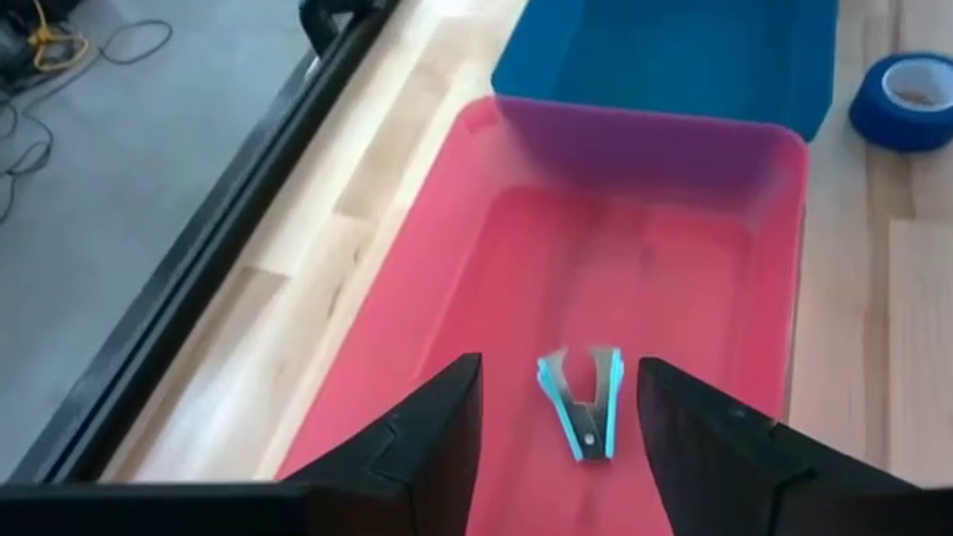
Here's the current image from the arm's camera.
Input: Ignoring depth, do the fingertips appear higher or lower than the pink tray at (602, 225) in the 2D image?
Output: lower
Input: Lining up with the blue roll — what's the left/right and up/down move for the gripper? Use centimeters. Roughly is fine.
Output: right by 23, up by 6
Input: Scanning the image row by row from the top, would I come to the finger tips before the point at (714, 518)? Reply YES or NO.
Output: YES
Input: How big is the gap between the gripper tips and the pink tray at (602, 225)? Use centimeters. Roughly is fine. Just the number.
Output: 22
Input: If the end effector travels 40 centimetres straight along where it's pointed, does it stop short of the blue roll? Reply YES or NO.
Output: NO
